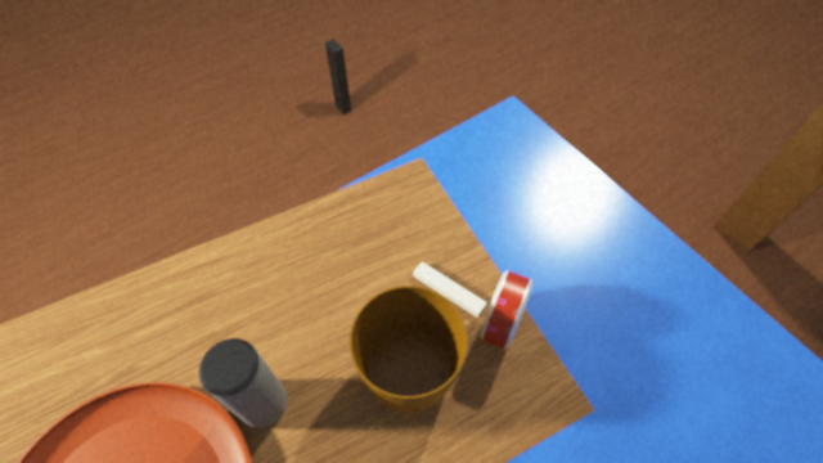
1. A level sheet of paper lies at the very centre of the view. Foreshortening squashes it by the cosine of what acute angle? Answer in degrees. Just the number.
33
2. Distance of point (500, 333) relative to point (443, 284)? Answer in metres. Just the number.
0.113
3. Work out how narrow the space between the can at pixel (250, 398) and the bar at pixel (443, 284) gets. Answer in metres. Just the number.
0.203
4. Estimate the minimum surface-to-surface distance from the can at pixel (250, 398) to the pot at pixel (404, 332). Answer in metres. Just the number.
0.080
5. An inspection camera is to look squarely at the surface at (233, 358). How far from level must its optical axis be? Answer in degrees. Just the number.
90
